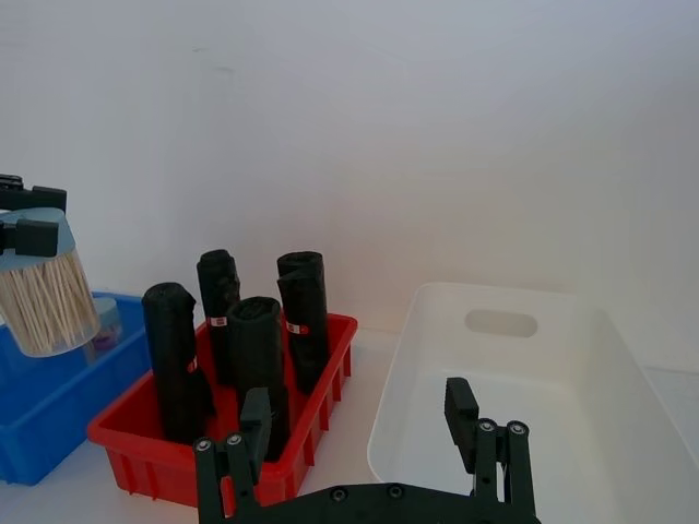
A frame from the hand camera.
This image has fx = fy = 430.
What's the depth to the surface at (129, 120)?
Answer:
60.8 cm
Which of the two, the surface at (638, 199) or the surface at (239, 475), is further from the camera?
Answer:
the surface at (638, 199)
Distance of the surface at (671, 246) from the lens?
Answer:
47.2 cm
How far off is the surface at (23, 90) from whoever took this picture?
Answer:
63.7 cm
Measure the surface at (129, 120) to the surface at (638, 199), straight line.
Answer:
65.7 cm
